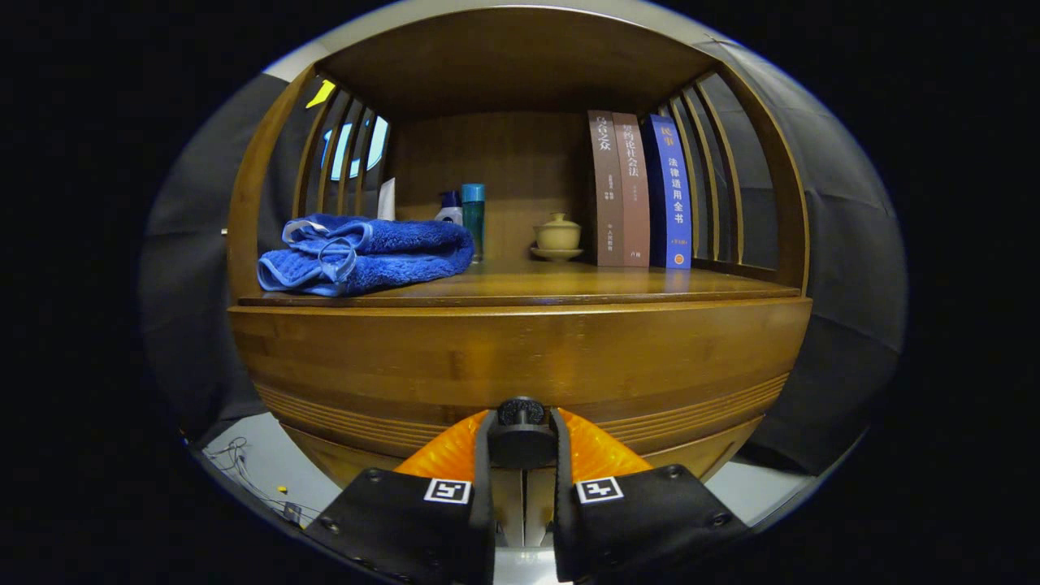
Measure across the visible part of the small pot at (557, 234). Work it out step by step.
Physical size ~ 6.8 cm
Opposite edges: (535, 231), (580, 231)
Size in the image = 580 - 535 = 45 px
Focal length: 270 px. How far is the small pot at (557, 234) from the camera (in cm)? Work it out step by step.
Depth = focal length * physical size / size in the image = 270 * 6.8 / 45 = 40.8 cm
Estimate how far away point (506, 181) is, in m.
0.437
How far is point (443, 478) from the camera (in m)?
0.073
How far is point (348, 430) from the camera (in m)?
0.148
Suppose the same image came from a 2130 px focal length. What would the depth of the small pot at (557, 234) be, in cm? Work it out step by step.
Depth = focal length * physical size / size in the image = 2130 * 6.8 / 45 = 321.9 cm
